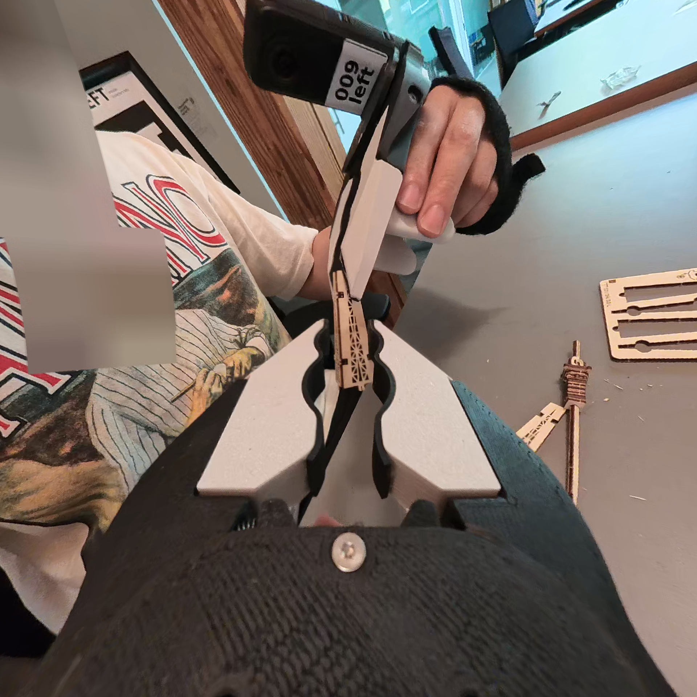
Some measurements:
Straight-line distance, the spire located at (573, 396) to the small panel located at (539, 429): 2.9 cm.
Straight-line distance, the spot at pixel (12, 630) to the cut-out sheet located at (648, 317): 56.9 cm.
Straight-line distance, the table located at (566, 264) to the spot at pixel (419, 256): 183.3 cm.
